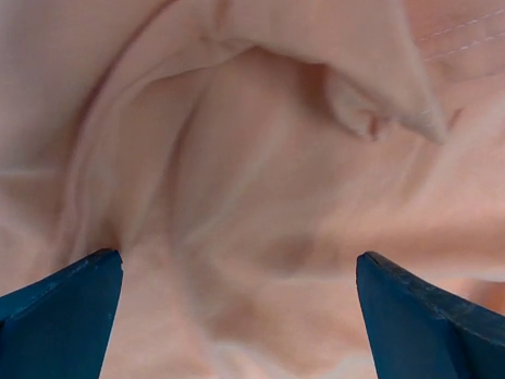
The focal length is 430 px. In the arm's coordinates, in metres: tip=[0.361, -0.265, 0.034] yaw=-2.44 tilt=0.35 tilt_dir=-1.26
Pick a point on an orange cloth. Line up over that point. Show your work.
Orange cloth: pixel (171, 100)
Spot straight below the gripper: (236, 236)
Error right in the image ≈ -0.018 m
Error up in the image ≈ 0.055 m
Image right, in the arm's axes = (cos(yaw), sin(yaw)) = (cos(-2.44), sin(-2.44)) = (-0.764, -0.645)
Image up, in the arm's axes = (-sin(yaw), cos(yaw)) = (0.645, -0.764)
Move = error right × image right + error up × image up = -0.018 × (-0.764, -0.645) + 0.055 × (0.645, -0.764) = (0.049, -0.030) m
Target = tip + move = (0.361, -0.265) + (0.049, -0.030) = (0.410, -0.295) m
Distance to move = √(0.049² + (-0.030)²) = 0.057 m
Lined up before moving (within 0.02 m)? 0.057 ≥ 0.02, so no
